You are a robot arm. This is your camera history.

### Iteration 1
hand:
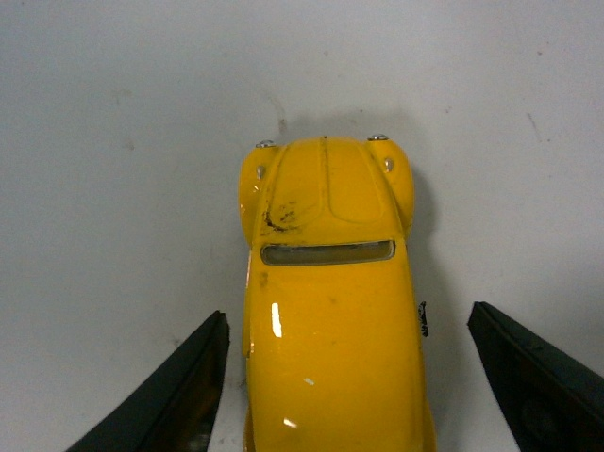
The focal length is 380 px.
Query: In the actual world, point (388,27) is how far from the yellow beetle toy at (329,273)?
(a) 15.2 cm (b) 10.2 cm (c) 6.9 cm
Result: b

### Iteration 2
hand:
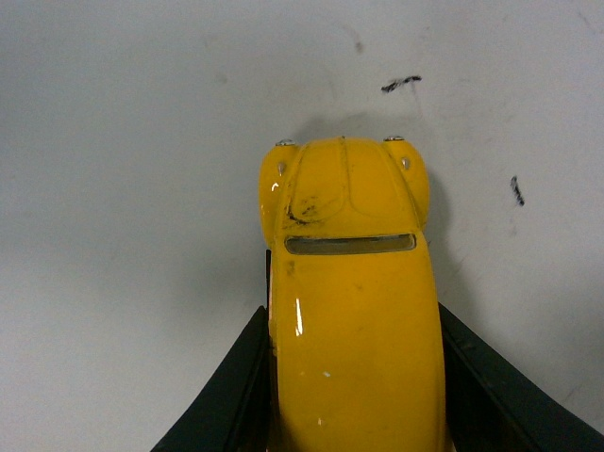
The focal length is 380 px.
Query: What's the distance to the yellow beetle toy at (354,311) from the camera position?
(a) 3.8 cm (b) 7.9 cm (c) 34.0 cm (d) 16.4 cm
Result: b
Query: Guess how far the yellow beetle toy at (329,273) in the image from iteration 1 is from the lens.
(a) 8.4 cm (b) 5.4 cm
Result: a
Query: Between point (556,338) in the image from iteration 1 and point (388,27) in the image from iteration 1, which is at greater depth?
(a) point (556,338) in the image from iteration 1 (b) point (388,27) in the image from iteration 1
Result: b

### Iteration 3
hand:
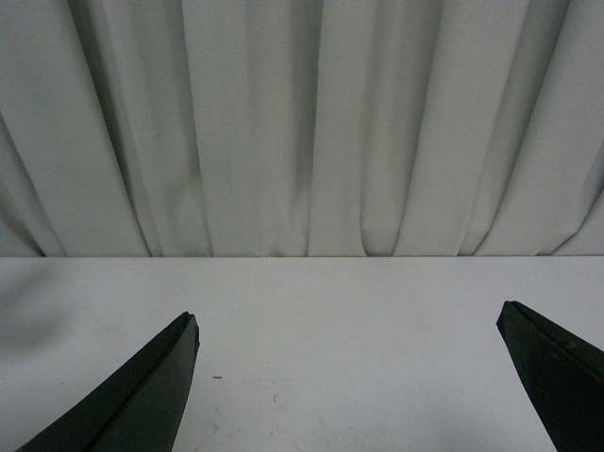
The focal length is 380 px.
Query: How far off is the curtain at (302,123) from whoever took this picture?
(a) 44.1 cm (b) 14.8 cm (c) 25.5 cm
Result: a
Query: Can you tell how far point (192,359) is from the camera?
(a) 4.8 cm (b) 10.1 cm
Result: b

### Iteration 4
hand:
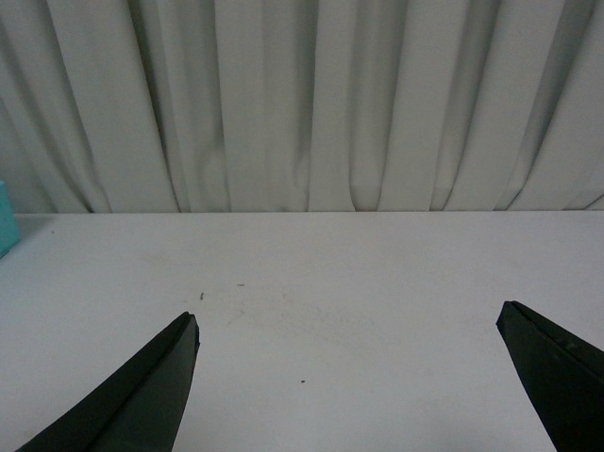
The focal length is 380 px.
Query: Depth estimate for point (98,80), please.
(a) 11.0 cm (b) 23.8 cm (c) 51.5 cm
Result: c
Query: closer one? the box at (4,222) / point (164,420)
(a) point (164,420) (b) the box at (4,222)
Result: a
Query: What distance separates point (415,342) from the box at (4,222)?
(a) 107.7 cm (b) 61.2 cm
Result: b
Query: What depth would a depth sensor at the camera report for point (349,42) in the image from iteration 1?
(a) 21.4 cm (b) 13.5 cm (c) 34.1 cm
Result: b
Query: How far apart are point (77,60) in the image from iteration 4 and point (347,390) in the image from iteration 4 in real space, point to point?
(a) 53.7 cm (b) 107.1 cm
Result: a
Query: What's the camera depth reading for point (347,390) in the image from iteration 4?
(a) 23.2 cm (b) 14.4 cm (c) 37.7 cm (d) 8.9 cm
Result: c
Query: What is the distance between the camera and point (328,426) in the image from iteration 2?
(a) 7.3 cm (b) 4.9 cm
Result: a
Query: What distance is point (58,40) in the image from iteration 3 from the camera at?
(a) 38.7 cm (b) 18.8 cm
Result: a
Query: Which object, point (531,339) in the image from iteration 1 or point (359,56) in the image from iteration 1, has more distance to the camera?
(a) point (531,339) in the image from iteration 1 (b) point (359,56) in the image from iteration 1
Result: b
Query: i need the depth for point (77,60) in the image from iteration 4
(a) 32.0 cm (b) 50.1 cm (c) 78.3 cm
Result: b
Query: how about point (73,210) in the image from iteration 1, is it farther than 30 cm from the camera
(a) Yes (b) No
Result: b
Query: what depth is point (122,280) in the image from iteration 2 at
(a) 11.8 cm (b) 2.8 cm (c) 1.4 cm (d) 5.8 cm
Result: a
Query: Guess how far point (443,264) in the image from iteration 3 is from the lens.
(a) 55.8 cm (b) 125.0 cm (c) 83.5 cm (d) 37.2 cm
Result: a
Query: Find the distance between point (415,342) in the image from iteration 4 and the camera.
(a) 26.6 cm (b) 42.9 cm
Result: b
